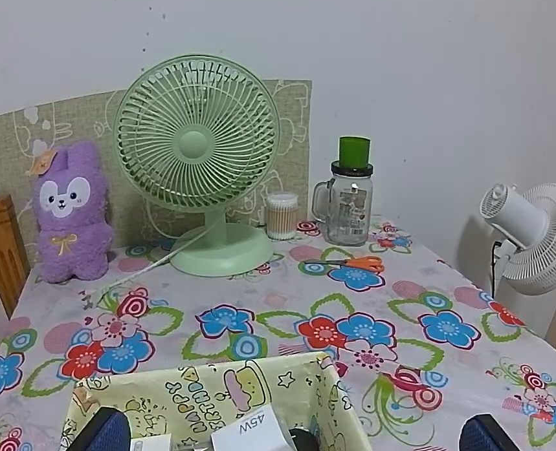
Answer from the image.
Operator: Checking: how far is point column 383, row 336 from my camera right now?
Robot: Roughly 455 mm.
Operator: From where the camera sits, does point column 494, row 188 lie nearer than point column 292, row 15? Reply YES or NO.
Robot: NO.
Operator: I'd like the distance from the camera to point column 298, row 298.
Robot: Roughly 536 mm.
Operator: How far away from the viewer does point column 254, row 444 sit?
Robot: Roughly 253 mm.
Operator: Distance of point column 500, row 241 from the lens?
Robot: Roughly 838 mm.
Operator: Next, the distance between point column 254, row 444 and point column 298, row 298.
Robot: Roughly 292 mm.
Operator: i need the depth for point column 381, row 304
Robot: Roughly 523 mm.
